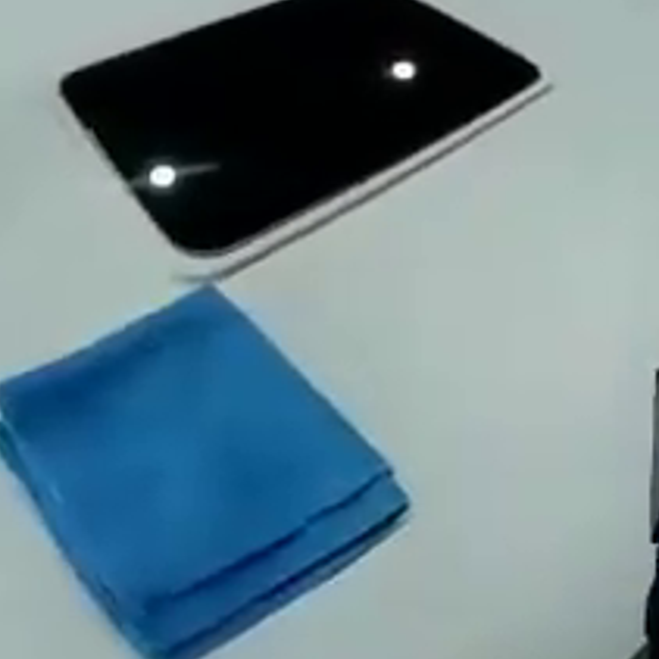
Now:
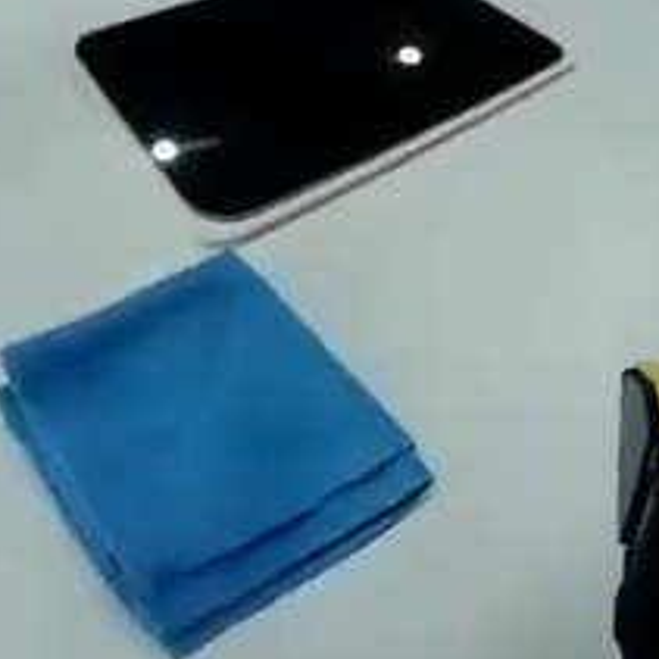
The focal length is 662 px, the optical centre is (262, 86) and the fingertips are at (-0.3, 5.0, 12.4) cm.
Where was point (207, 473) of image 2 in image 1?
[191, 503]
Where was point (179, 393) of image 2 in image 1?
[163, 427]
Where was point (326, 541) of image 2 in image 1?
[307, 564]
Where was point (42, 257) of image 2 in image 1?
[30, 296]
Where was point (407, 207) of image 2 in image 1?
[387, 236]
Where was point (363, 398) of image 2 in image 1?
[342, 426]
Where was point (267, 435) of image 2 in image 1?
[252, 466]
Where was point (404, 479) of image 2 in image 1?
[381, 503]
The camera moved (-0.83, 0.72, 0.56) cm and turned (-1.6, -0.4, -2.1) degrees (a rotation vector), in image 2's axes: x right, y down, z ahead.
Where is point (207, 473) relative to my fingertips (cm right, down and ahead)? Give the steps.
Match in image 1: (191, 503)
Lens distortion: too large to triangulate
Depth by eye ≈ 15.8 cm
Right of the camera ≈ -1.5 cm
Down from the camera ≈ 10.5 cm
Offset = (right, down, depth) - fingertips = (-1.5, 10.5, 15.8) - (-0.3, 5.0, 12.4) = (-1.2, 5.5, 3.4) cm
Between the fingers? no
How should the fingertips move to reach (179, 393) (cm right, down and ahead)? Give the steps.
Match in image 1: (163, 427)
Lens distortion: too large to triangulate
Depth by eye ≈ 17.8 cm
Right of the camera ≈ -2.4 cm
Down from the camera ≈ 9.0 cm
Offset = (right, down, depth) - fingertips = (-2.4, 9.0, 17.8) - (-0.3, 5.0, 12.4) = (-2.1, 4.0, 5.4) cm
Between the fingers? no
